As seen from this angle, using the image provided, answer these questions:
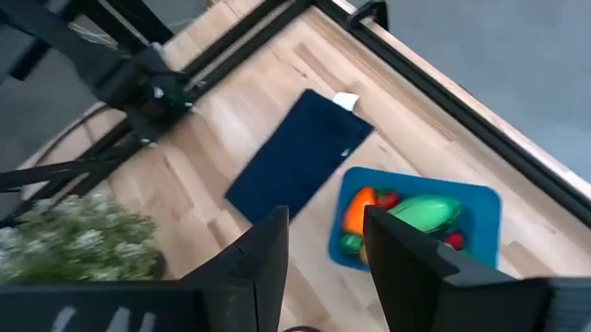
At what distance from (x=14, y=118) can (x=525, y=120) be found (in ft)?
10.191

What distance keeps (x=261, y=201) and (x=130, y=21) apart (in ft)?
2.303

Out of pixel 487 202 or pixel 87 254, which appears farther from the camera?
pixel 487 202

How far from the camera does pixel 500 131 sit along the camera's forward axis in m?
0.409

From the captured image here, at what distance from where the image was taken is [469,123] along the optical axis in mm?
429

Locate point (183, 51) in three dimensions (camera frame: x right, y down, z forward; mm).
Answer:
(-255, -249, 640)

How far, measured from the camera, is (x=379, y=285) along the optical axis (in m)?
0.089

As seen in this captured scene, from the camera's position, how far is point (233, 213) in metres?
0.496

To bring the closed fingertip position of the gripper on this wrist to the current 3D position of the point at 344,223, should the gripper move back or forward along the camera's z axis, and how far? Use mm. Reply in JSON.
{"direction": "forward", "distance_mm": 300}

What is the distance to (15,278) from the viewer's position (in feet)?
0.998

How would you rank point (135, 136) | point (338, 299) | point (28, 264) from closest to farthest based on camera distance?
1. point (28, 264)
2. point (338, 299)
3. point (135, 136)

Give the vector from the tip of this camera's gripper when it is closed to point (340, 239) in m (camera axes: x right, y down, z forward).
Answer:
(0.041, 0.079, 0.293)

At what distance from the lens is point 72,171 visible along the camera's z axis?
1.767 ft

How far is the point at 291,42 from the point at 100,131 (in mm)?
446

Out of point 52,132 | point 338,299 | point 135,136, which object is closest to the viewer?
point 338,299

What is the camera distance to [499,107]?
1282 mm

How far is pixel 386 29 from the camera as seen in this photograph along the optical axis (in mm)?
541

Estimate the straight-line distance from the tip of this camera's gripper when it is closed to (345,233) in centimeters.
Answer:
30.9

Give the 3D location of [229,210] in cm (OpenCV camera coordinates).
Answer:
(-12.1, 7.3, 49.9)

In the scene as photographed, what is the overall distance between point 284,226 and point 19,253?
36.4cm

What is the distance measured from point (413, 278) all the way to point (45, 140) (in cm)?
254.0

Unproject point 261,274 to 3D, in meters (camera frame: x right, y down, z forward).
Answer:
(-0.009, 0.023, 0.064)

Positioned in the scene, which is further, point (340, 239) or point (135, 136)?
point (135, 136)

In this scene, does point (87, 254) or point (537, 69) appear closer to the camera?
point (87, 254)

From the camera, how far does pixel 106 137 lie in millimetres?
601

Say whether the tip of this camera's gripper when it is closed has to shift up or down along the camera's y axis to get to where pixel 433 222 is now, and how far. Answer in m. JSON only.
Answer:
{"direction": "down", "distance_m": 0.052}

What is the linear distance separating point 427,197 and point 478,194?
5.9cm
